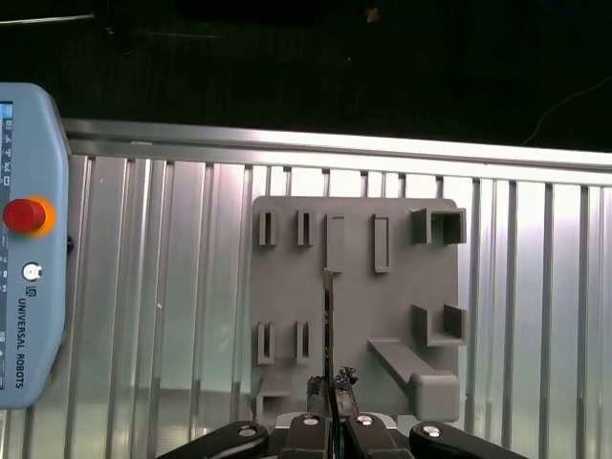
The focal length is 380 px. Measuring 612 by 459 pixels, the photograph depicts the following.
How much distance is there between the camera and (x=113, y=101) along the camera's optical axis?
3.763ft

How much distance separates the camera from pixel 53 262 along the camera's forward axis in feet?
1.105

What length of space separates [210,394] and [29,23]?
1.280 metres

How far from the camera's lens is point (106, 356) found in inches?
14.61

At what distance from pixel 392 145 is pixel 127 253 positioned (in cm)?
29.0

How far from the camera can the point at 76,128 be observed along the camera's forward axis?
0.377 meters

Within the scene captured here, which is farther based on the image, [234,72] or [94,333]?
[234,72]

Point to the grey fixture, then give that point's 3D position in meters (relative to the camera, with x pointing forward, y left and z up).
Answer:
(359, 288), at (0.378, -0.054, -0.053)

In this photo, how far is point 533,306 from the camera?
39.3cm

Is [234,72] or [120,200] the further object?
[234,72]

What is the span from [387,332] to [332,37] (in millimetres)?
1092

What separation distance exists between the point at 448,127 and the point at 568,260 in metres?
0.896

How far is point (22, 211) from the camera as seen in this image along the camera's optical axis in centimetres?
31.7

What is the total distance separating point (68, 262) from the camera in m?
0.371

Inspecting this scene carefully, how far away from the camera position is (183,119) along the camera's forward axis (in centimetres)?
115.7

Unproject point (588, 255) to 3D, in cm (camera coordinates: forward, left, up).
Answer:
(39.9, -30.3, -2.2)

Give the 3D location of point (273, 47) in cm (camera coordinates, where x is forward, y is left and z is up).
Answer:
(118.2, 9.9, 58.8)

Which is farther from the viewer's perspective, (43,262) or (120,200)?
(120,200)
